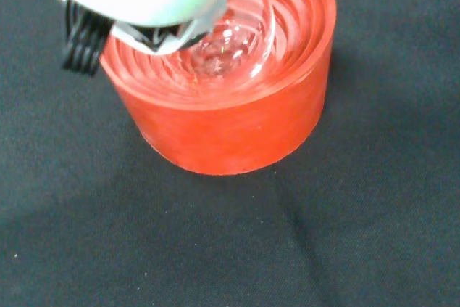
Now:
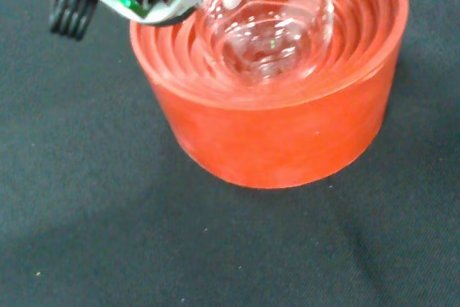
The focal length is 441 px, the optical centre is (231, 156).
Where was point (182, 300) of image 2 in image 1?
[145, 274]
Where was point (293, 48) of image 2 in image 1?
[241, 50]
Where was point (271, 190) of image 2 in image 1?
[223, 177]
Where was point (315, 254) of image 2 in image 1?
[260, 231]
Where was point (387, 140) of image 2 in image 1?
[324, 131]
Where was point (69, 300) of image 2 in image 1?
[45, 277]
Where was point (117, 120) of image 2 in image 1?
[84, 114]
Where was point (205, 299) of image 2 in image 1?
[165, 272]
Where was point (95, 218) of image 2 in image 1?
[66, 205]
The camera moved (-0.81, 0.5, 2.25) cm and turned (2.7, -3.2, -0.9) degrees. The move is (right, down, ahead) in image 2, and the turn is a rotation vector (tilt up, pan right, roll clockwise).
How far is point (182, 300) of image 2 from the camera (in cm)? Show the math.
Same point in image 1: (145, 274)
Lens distortion: small
With the camera's turn undone = (145, 274) rotated by (-2.7, 3.2, 0.9) degrees = (167, 294)
Disparity in x = 167 - 182 = -15 px
Pixels from centre = 167 - 231 = -64 px
Depth = (focal length * move right - pixels from centre * move ahead) / disparity = (441 * (-0.81) - (-64) * 2.25) / (-15) = (-357.21 - (-144)) / (-15) = -213.21 / (-15) = 14.2 cm
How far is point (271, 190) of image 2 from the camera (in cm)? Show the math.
Same point in image 1: (223, 177)
Lens distortion: small
With the camera's turn undone = (223, 177) rotated by (-2.7, 3.2, 0.9) degrees = (247, 198)
Disparity in x = 247 - 271 = -24 px
Pixels from centre = 247 - 231 = 16 px
Depth = (focal length * move right - pixels from centre * move ahead) / disparity = (441 * (-0.81) - 16 * 2.25) / (-24) = (-357.21 - 36) / (-24) = -393.21 / (-24) = 16.4 cm
